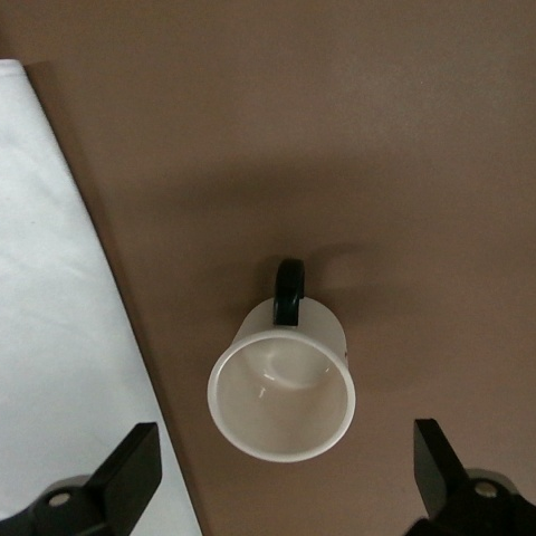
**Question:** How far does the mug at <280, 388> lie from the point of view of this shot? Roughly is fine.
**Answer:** approx. 364 mm

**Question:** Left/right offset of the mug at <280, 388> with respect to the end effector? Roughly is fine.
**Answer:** 17 mm to the left

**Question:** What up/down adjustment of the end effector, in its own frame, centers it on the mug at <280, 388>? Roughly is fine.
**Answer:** 63 mm down

